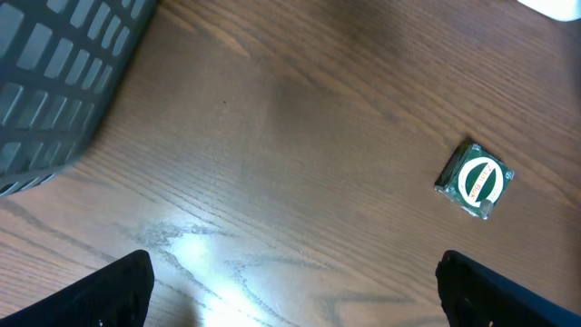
Prompt: What forward distance along the tool axis separates the fingertips from the green packet in cm? Just the number.
Response: 21.6

Prompt: L/R offset to the green packet from the tips in cm?
Response: right by 20.4

